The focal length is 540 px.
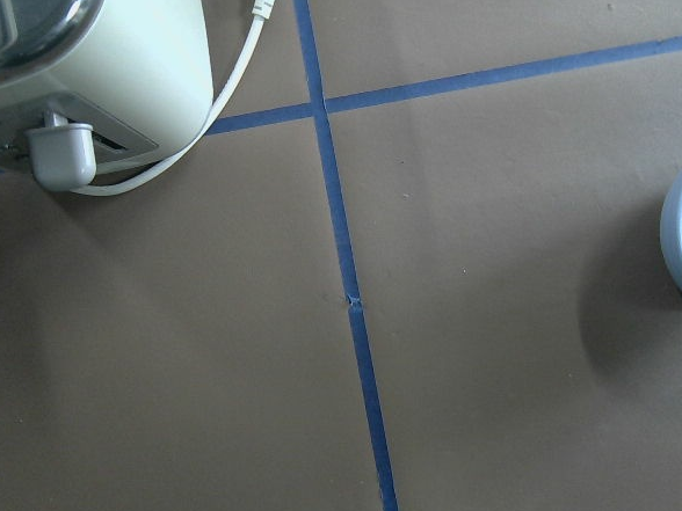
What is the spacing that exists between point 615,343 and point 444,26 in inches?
9.54

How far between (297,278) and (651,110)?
0.865ft

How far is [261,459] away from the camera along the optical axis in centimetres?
36.0

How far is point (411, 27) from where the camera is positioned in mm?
366

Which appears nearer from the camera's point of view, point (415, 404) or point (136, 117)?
point (136, 117)

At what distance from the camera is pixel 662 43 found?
0.365 metres

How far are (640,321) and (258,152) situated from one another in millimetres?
281

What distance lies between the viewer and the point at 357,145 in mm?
365

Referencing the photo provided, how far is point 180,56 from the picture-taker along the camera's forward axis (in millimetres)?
285

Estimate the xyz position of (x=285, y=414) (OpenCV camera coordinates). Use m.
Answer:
(-0.037, 0.106, 0.360)

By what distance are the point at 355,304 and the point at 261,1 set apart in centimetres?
20.9

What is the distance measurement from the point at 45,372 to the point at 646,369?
403 millimetres

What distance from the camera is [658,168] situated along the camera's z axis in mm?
363

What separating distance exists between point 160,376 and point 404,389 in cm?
16.4

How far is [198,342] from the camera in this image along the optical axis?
36.2cm

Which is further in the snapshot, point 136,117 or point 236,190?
point 236,190

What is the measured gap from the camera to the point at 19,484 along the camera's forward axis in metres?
0.360

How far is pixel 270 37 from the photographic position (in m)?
0.366

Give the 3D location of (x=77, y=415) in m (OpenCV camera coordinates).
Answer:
(-0.177, 0.108, 0.361)

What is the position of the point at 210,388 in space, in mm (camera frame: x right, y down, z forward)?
(-87, 89, 361)
